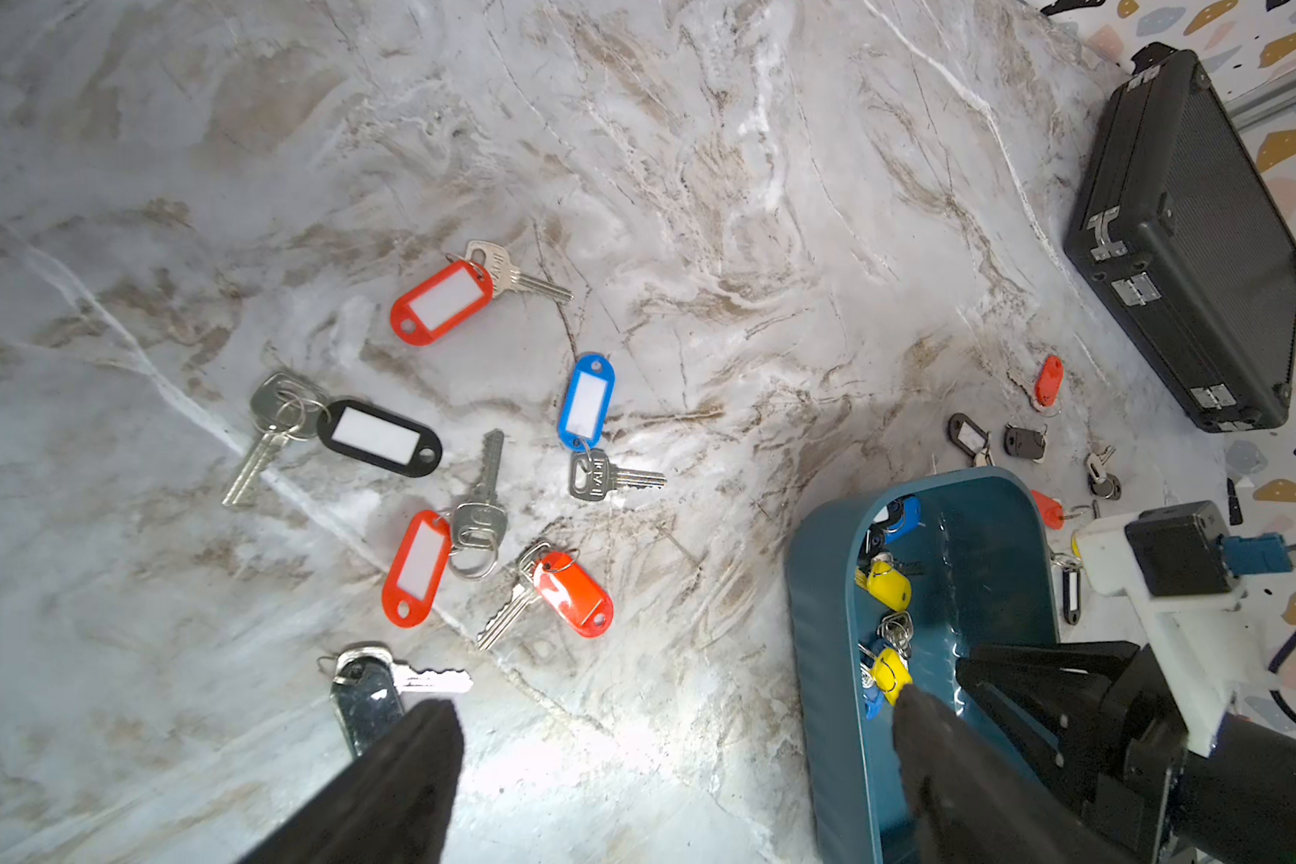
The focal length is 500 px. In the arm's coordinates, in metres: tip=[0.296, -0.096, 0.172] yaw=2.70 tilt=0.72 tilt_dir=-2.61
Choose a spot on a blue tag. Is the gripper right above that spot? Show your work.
Blue tag: at (591, 381)
Where the gripper would land: (534, 590)
Error right in the picture ≈ 0.024 m
Error up in the picture ≈ 0.096 m
Picture right, in the arm's axes = (cos(yaw), sin(yaw)) = (cos(2.70), sin(2.70)) = (-0.904, 0.427)
Picture up, in the arm's axes = (-sin(yaw), cos(yaw)) = (-0.427, -0.904)
Move = error right · picture right + error up · picture up = 0.024 · (-0.904, 0.427) + 0.096 · (-0.427, -0.904) = (-0.063, -0.077) m
Target = tip + move = (0.296, -0.096) + (-0.063, -0.077) = (0.233, -0.173) m
Length of the move = √((-0.063)² + (-0.077)²) = 0.099 m
Lined up (within 0.02 m)? 0.099 ≥ 0.02, so no
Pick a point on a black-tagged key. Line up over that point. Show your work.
Black-tagged key: at (370, 433)
Where the gripper would land: (534, 590)
Error right in the picture ≈ -0.070 m
Error up in the picture ≈ 0.066 m
Picture right, in the arm's axes = (cos(yaw), sin(yaw)) = (cos(2.70), sin(2.70)) = (-0.904, 0.427)
Picture up, in the arm's axes = (-sin(yaw), cos(yaw)) = (-0.427, -0.904)
Move = error right · picture right + error up · picture up = -0.070 · (-0.904, 0.427) + 0.066 · (-0.427, -0.904) = (0.035, -0.090) m
Target = tip + move = (0.296, -0.096) + (0.035, -0.090) = (0.331, -0.186) m
Length of the move = √(0.035² + (-0.090)²) = 0.097 m
Lined up already (within 0.02 m)? 0.097 ≥ 0.02, so no
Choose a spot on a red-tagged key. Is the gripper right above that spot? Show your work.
Red-tagged key: at (453, 296)
Where the gripper would land: (534, 590)
Error right in the picture ≈ -0.041 m
Error up in the picture ≈ 0.128 m
Picture right, in the arm's axes = (cos(yaw), sin(yaw)) = (cos(2.70), sin(2.70)) = (-0.904, 0.427)
Picture up, in the arm's axes = (-sin(yaw), cos(yaw)) = (-0.427, -0.904)
Move = error right · picture right + error up · picture up = -0.041 · (-0.904, 0.427) + 0.128 · (-0.427, -0.904) = (-0.018, -0.133) m
Target = tip + move = (0.296, -0.096) + (-0.018, -0.133) = (0.278, -0.229) m
Length of the move = √((-0.018)² + (-0.133)²) = 0.134 m
Lined up (within 0.02 m)? 0.134 ≥ 0.02, so no
